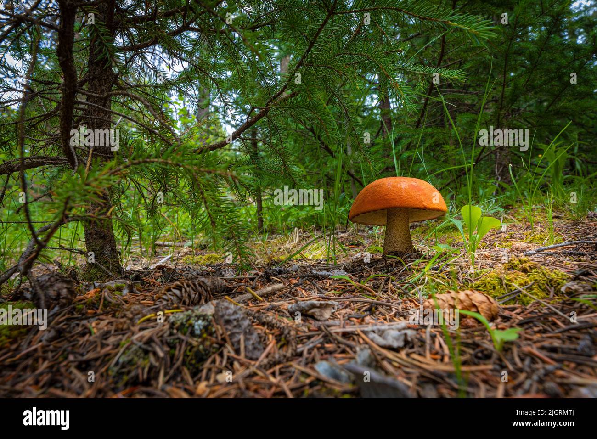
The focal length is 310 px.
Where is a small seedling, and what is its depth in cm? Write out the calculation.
Position in the image: (474, 228)
Opposite edges: (471, 266), (476, 206)
Apparent span = √((476 - 471)² + (266 - 206)²) = 60 px
Physical span ≈ 7.4 cm
Depth = focal length · physical span / apparent span = 310 · 7.4 / 60 = 38.2 cm
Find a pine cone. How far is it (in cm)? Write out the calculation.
Position in the image: (466, 303)
Opposite edges: (425, 300), (499, 307)
Apparent span = √((499 - 425)² + (307 - 300)²) = 74 px
Physical span ≈ 6.5 cm
Depth = focal length · physical span / apparent span = 310 · 6.5 / 74 = 27.2 cm
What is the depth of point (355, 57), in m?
0.335
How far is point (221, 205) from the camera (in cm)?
29.8
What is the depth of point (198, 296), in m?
0.300
